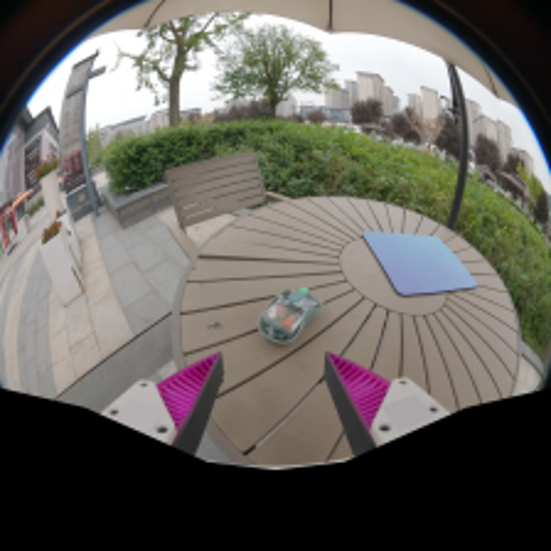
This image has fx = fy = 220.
the spot at [198, 394] depth (from camera) (inches) = 3.7
depth of the spot at [429, 296] (inches) = 12.3
camera depth of the spot at [355, 234] (inches) = 18.8
the spot at [166, 352] depth (inches) = 42.6
closer to camera (the spot at [151, 126] vs the spot at [345, 382]) = spot at [345, 382]
camera depth of the spot at [121, 148] (inches) = 76.9
